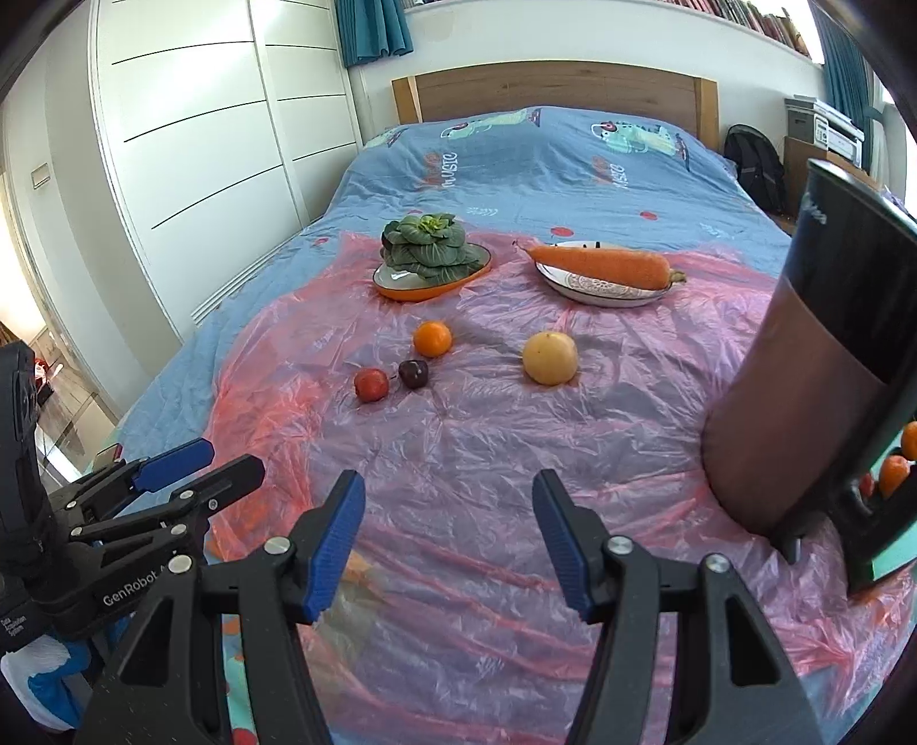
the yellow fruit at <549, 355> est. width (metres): 0.049
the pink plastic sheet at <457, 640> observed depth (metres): 0.165
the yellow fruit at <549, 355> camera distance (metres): 0.294
